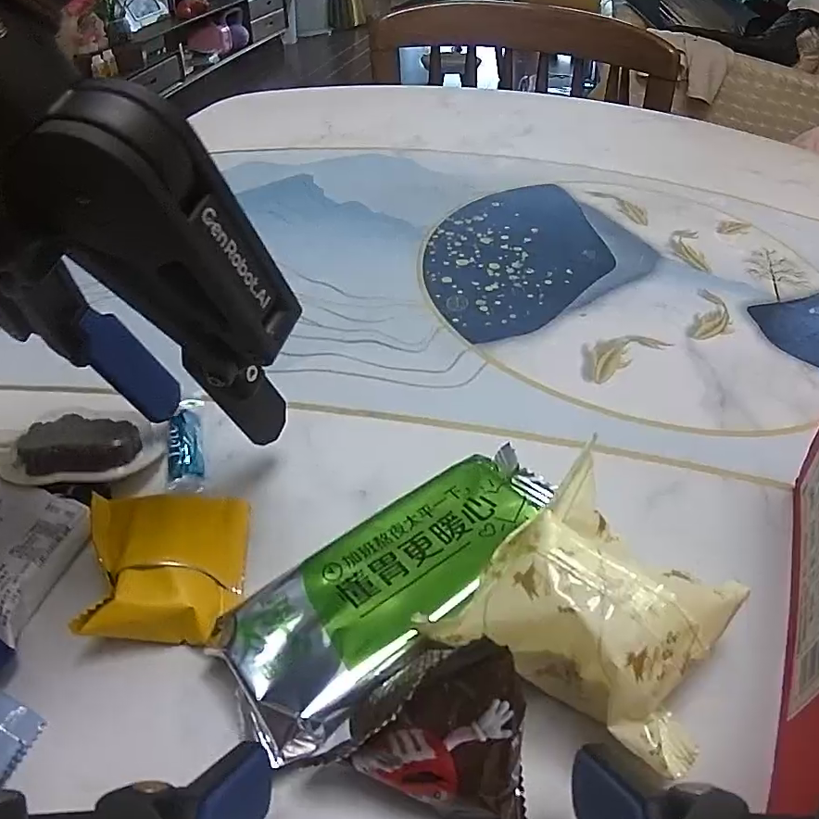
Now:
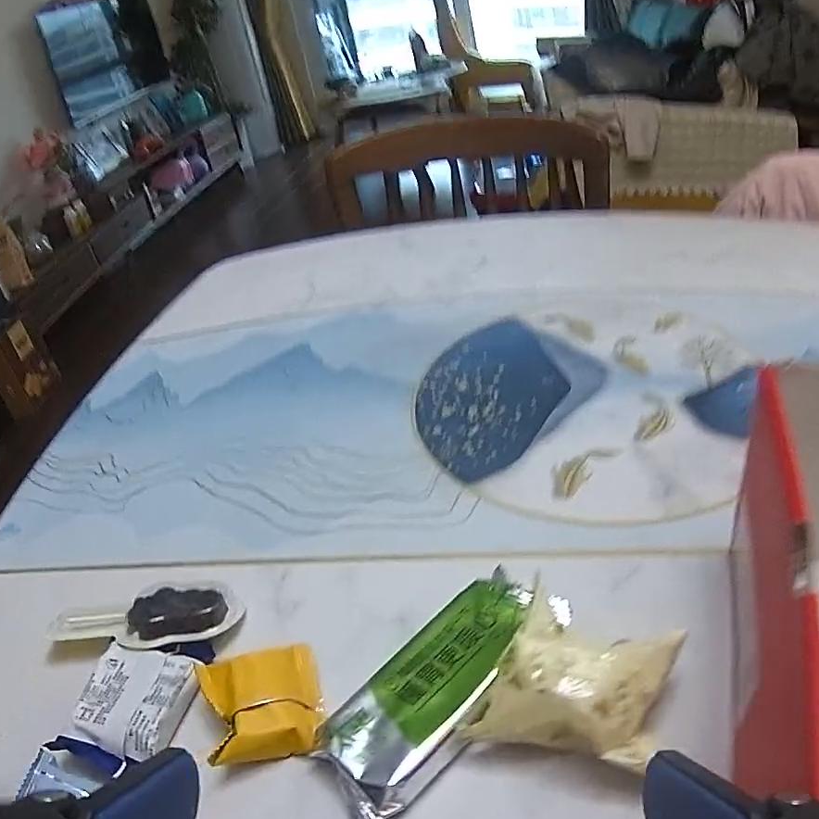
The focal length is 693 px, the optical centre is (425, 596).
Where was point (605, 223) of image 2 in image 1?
[671, 123]
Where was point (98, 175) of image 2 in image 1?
[134, 28]
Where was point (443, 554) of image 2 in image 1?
[431, 420]
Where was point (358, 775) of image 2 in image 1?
[259, 695]
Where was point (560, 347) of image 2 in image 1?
[607, 223]
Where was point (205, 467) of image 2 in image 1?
hidden
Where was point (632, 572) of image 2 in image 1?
[672, 486]
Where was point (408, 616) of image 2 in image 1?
[371, 489]
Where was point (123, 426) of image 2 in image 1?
hidden
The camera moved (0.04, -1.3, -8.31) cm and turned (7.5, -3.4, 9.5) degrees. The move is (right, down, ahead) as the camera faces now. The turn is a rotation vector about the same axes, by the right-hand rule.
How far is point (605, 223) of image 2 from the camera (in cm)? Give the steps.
Same point in image 1: (671, 123)
Lens distortion: too large to triangulate
Depth by eye ≈ 59.8 cm
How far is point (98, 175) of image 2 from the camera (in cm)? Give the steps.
Same point in image 1: (134, 28)
Lens distortion: too large to triangulate
Depth by eye ≈ 269.5 cm
